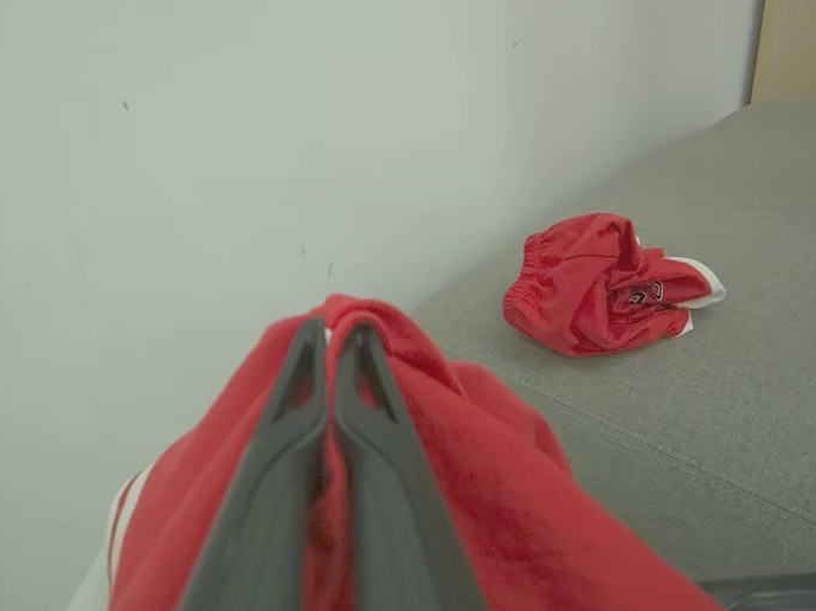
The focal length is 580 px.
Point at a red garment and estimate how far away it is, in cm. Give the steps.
Pixel: (602, 298)
Opposite edges: (524, 245), (673, 336)
Span in the image = √((673 - 524)² + (336 - 245)²) = 175 px
True span ≈ 15.1 cm
Distance = focal length · true span / span in the image = 580 · 15.1 / 175 = 50.0 cm
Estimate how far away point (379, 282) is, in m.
0.787
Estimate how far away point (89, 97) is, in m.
0.500
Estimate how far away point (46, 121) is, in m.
0.486
